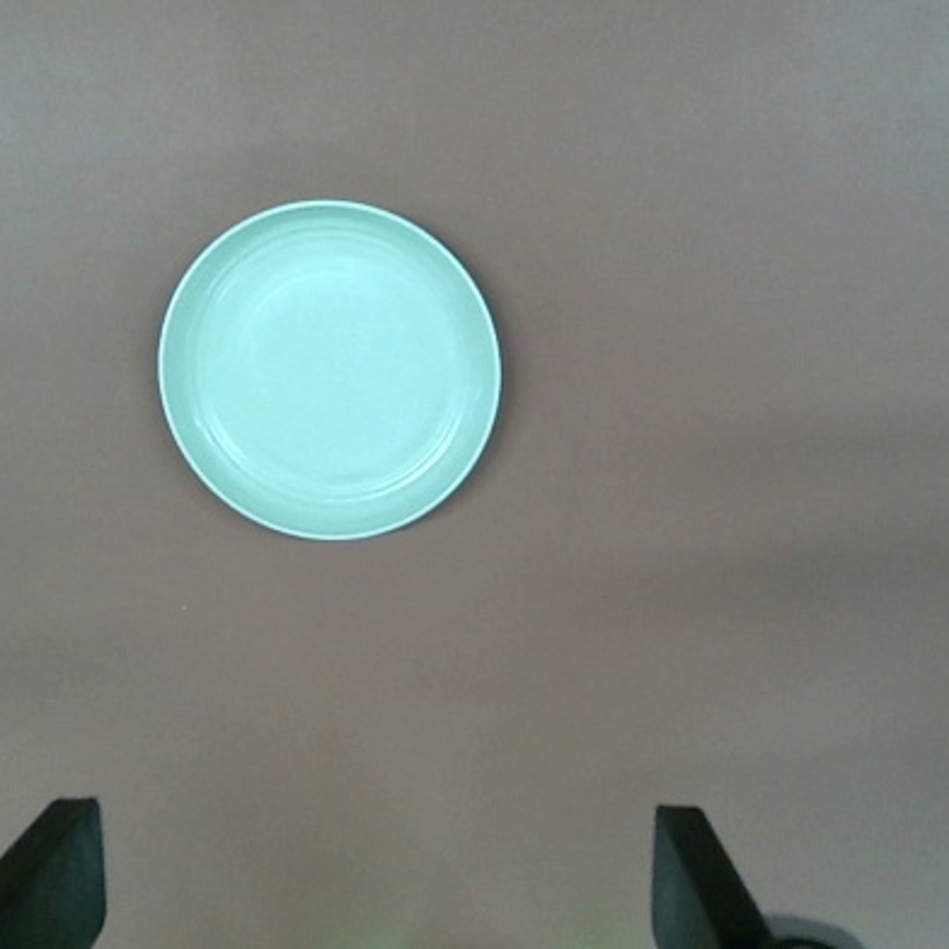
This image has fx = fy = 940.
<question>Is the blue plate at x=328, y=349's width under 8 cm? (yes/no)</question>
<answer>No.</answer>
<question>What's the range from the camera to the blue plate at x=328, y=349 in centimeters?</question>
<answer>~56.0 cm.</answer>
